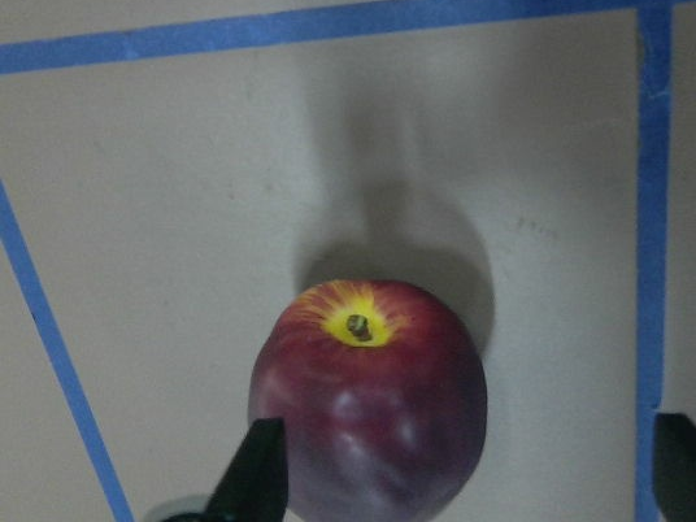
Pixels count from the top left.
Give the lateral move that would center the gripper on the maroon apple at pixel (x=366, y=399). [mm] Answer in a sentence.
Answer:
Centering the tool tip on the maroon apple at pixel (x=366, y=399) calls for a sideways translation of 28 mm left.
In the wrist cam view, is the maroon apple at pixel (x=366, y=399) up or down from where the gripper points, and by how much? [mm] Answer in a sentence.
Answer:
The up/down move of the end effector in its own frame that lines it up with the maroon apple at pixel (x=366, y=399) is 2 mm up.
